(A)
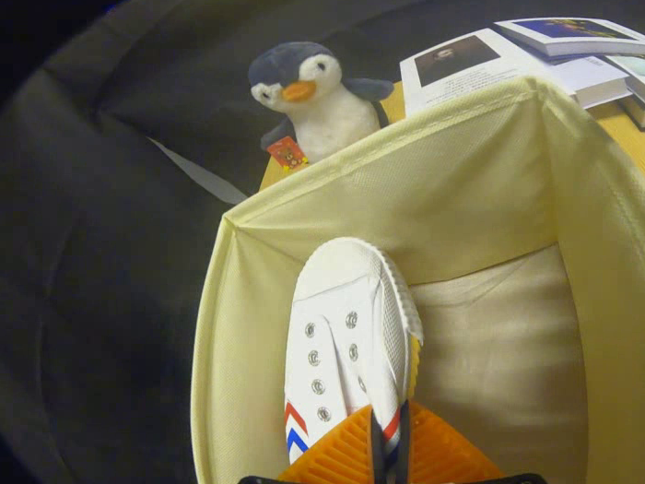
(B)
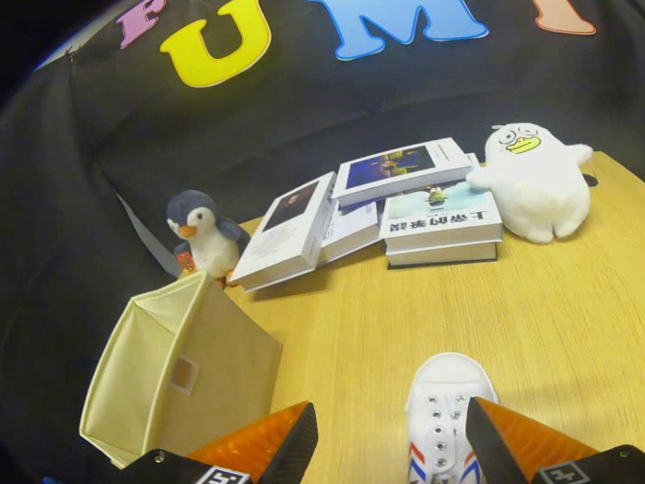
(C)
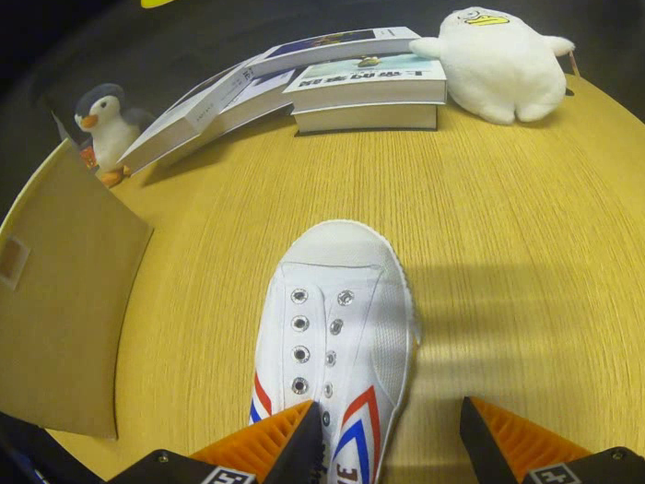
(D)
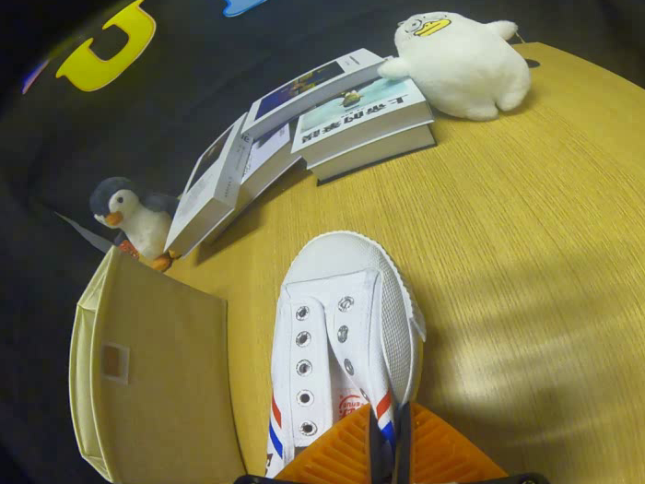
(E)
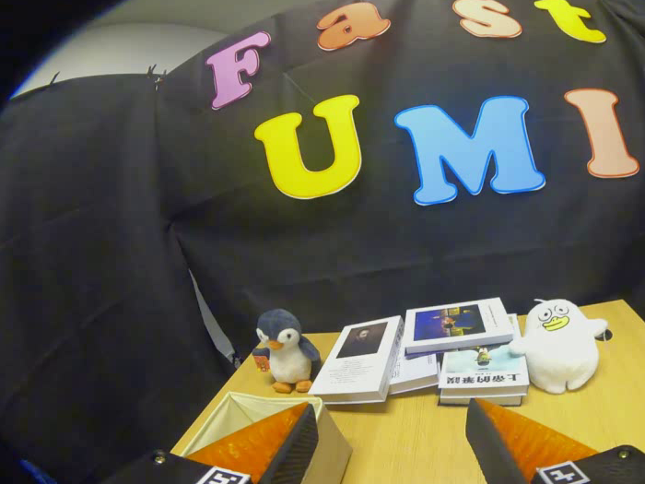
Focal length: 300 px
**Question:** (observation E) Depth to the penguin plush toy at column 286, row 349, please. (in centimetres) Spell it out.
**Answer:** sixty-five centimetres

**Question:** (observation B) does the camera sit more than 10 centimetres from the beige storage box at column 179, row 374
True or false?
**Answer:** true

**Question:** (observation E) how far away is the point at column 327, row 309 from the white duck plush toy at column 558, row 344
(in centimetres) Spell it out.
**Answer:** seventy-four centimetres

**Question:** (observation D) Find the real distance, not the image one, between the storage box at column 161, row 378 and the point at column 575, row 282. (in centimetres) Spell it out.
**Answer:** thirty-eight centimetres

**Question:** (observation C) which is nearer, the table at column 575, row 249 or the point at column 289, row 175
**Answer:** the table at column 575, row 249

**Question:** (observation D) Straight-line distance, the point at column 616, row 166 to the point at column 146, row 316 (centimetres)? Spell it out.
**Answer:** fifty centimetres

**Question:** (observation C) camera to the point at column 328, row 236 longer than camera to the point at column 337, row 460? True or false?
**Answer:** true

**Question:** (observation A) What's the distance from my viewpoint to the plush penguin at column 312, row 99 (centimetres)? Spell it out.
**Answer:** thirty centimetres

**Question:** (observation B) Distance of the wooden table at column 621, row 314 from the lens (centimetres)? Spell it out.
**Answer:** twenty-one centimetres

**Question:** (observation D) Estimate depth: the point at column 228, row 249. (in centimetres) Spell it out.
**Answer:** forty-six centimetres

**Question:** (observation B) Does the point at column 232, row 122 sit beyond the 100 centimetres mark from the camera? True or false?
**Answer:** false

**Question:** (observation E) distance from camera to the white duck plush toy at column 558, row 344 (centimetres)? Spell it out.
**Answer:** thirty-eight centimetres

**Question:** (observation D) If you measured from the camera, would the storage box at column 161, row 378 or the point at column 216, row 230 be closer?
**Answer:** the storage box at column 161, row 378

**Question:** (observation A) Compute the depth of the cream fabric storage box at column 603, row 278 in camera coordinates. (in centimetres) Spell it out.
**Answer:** nine centimetres

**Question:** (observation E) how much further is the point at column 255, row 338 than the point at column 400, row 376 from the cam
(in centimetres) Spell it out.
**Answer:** sixty-four centimetres

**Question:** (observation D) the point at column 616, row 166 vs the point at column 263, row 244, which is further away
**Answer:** the point at column 263, row 244

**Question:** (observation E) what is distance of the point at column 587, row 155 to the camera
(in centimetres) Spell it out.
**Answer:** fifty-six centimetres

